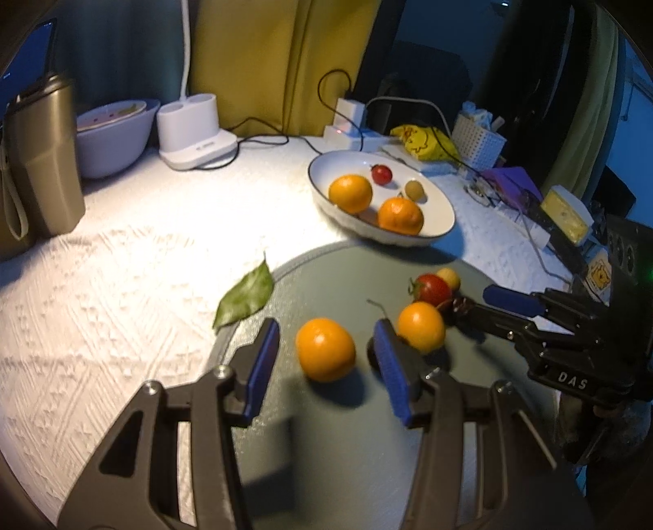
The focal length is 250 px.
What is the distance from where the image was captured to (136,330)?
0.128m

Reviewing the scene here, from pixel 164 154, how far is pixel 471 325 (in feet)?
1.304

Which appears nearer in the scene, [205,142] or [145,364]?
[145,364]

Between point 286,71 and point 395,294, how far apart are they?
34.9 cm

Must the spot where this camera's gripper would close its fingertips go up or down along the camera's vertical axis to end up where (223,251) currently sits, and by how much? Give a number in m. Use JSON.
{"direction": "up", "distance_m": 0.044}

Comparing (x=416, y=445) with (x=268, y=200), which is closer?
(x=416, y=445)

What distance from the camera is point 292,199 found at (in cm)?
26.3

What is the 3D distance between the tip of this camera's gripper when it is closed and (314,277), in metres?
0.067

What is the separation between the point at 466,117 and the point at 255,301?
559mm

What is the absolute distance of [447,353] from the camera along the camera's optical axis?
167 mm

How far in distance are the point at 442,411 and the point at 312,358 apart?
3.06 inches

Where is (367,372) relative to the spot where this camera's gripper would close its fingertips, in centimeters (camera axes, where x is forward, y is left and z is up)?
(1.7, -2.7, -3.6)

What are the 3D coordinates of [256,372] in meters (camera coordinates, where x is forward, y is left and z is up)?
(0.078, 0.024, -0.038)

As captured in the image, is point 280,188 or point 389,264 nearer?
point 389,264

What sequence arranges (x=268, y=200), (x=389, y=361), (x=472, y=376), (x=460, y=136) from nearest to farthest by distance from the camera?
(x=389, y=361)
(x=472, y=376)
(x=268, y=200)
(x=460, y=136)

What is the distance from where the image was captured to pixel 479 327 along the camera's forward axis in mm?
154

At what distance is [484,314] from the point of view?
15.0cm

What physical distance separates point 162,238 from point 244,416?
18.4cm

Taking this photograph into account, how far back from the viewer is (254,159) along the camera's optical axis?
12.38 inches

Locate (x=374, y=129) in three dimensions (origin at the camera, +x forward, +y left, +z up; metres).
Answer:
(0.425, -0.096, 0.258)

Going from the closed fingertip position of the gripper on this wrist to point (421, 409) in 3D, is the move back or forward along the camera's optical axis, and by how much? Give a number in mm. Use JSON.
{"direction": "back", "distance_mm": 71}

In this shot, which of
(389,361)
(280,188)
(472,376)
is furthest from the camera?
(280,188)

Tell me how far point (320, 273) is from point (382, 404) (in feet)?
0.357

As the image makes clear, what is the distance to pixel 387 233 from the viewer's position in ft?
0.684

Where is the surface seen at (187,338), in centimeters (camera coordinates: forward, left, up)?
(13.6, 8.8, -4.8)

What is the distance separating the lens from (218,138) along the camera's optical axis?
302 millimetres

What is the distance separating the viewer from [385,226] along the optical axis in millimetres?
222
